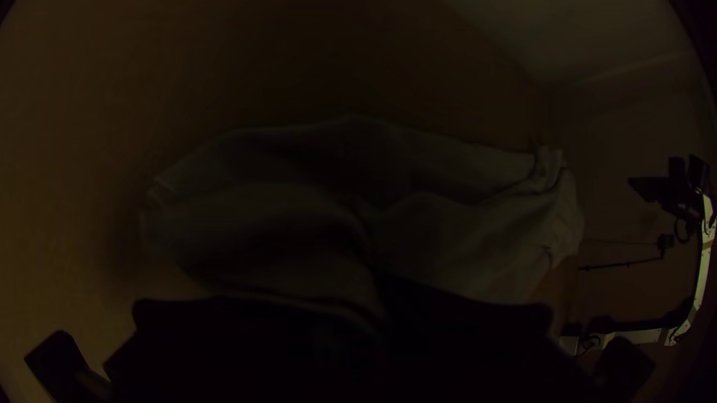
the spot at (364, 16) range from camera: 15.6 centimeters
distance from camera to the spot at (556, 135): 49.6 centimeters
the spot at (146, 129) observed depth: 8.1 centimeters
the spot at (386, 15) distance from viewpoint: 17.0 centimeters
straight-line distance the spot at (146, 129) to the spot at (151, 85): 2.2 centimeters
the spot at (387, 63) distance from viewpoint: 15.9 centimeters
